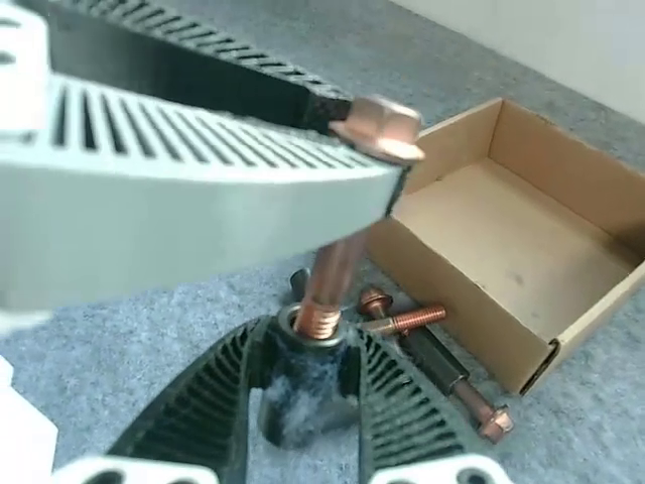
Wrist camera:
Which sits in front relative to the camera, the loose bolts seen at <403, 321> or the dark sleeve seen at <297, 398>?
dark sleeve
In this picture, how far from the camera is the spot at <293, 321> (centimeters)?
11
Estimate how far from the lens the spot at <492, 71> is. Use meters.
0.48
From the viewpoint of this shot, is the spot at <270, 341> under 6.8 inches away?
Yes.
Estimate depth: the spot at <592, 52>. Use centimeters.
42
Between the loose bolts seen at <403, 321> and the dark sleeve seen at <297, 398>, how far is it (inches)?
5
